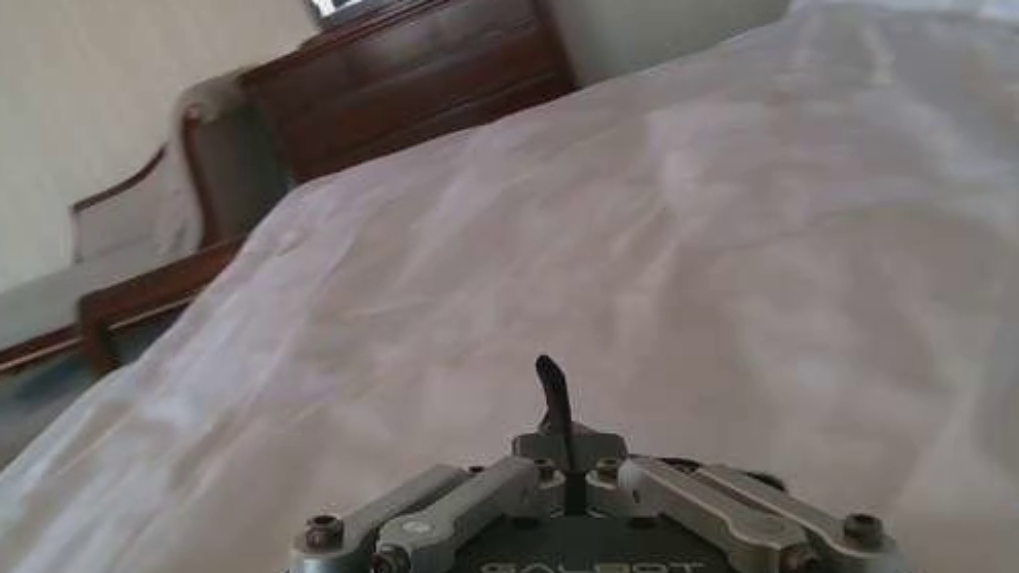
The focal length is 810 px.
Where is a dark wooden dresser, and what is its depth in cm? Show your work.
Position in the image: (467, 52)
Edges: (267, 121), (551, 20)
Size in pixels = sqrt((551 - 267)^2 + (121 - 20)^2) = 301 px
Actual size: about 112.5 cm
Depth = focal length * actual size / size in pixels = 810 * 112.5 / 301 = 302.7 cm
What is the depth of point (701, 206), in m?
0.666
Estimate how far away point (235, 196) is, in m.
3.052
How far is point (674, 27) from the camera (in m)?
3.320
